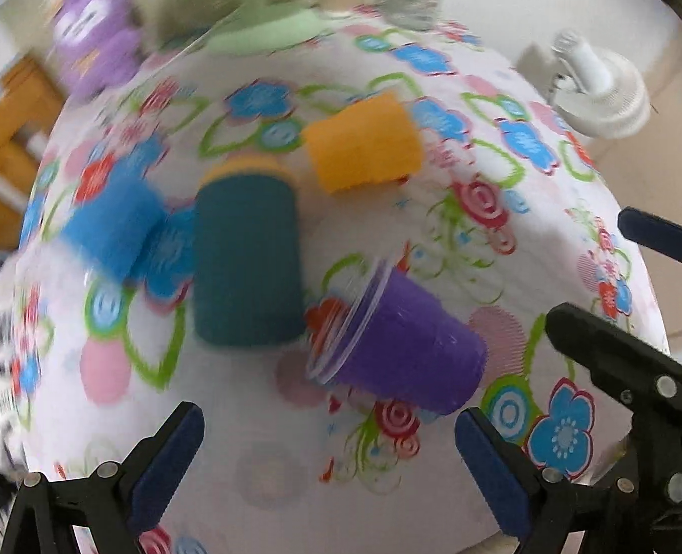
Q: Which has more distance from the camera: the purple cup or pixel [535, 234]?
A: pixel [535, 234]
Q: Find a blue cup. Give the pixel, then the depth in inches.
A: [119, 229], 6.6in
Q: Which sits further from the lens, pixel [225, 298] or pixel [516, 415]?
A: pixel [516, 415]
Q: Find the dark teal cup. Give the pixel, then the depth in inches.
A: [244, 263], 6.2in
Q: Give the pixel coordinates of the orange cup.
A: [364, 143]
